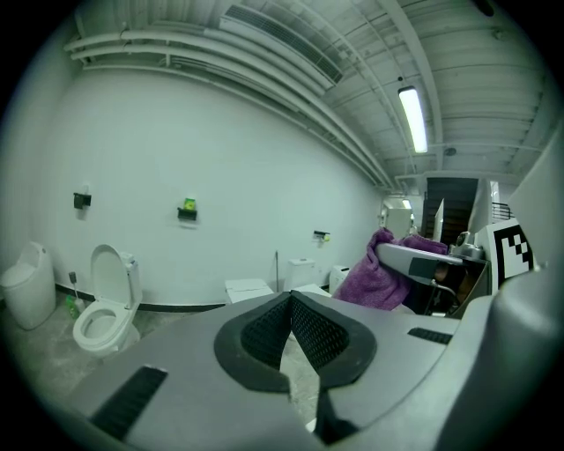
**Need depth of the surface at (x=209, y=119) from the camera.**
106 cm

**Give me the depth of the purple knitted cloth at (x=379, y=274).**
13 cm

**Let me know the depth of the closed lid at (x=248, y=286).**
119 cm

